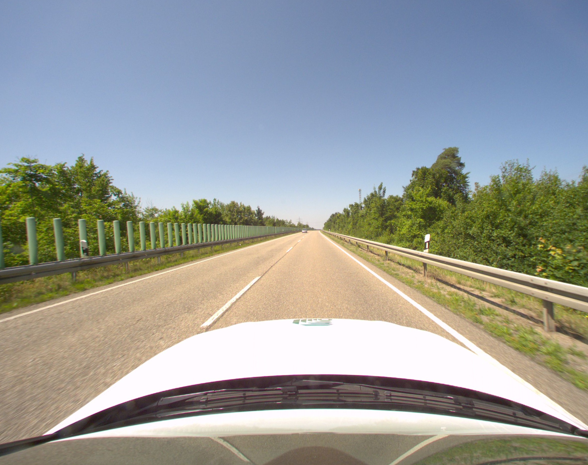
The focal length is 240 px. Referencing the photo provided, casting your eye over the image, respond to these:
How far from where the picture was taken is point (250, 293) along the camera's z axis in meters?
5.90

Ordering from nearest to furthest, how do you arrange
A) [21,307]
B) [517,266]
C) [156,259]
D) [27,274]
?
[21,307] < [27,274] < [517,266] < [156,259]

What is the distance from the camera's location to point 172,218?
84.1 feet

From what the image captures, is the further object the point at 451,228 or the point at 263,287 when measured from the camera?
the point at 451,228

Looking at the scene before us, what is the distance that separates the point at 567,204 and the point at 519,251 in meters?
3.32

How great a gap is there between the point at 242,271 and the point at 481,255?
9174 mm

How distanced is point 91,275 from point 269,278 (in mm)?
5805

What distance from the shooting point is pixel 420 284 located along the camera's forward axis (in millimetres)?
6224

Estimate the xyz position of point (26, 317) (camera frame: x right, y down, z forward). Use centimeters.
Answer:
(-484, 152, 479)

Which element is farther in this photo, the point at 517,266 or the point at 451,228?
the point at 451,228

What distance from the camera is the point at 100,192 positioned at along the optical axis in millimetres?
20579

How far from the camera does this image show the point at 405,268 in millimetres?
9203

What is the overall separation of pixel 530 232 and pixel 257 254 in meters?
12.1

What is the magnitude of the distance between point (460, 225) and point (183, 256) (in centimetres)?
1448

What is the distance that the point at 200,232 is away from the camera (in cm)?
1608

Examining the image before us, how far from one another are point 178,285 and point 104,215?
14.8 metres

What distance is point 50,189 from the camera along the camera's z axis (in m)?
13.5

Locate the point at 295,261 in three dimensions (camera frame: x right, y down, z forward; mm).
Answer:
(80, 1331, 11331)

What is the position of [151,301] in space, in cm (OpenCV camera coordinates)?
(-306, 146, 553)

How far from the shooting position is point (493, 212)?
345 inches

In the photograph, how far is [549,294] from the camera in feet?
10.7

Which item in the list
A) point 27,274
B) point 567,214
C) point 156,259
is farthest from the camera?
point 156,259

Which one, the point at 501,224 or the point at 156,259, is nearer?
the point at 501,224
